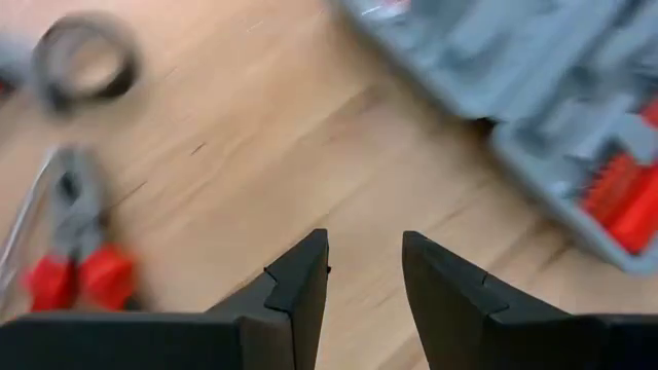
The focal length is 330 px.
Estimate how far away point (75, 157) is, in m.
0.17
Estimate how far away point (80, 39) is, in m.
0.18
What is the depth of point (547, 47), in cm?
19.2
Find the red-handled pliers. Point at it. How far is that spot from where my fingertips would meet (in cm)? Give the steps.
Where the fingertips would meet: pixel (362, 246), depth: about 11.0 cm
Red-handled pliers: pixel (85, 266), depth: about 15.6 cm
Ahead = object depth - fingertip depth = 15.6 - 11.0 = 4.6 cm
Right of the fingertips: about -12.6 cm
Down from the fingertips: about 1.8 cm
Straight-line distance = sqrt(ahead^2 + right^2 + down^2) = sqrt(4.6^2 + (-12.6)^2 + 1.8^2) = 13.5 cm
